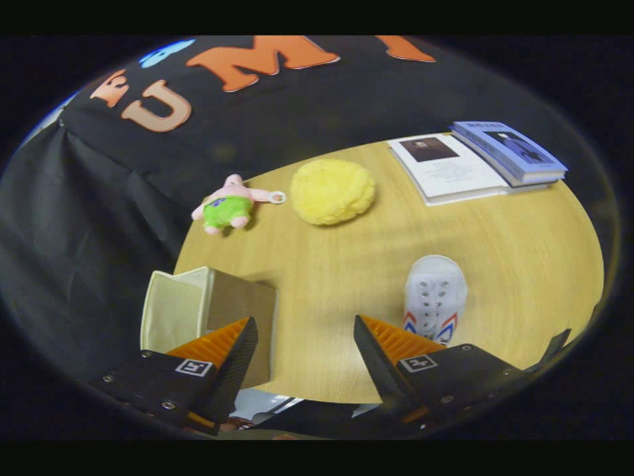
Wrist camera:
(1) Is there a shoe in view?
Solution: Yes, there is a white shoe in view.
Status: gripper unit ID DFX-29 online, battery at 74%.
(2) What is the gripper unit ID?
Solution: DFX-29
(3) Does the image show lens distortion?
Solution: Yes, strong fisheye distortion
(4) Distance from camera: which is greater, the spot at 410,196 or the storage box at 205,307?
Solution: the spot at 410,196
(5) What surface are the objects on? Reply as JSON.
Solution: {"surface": "table", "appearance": "light wood"}
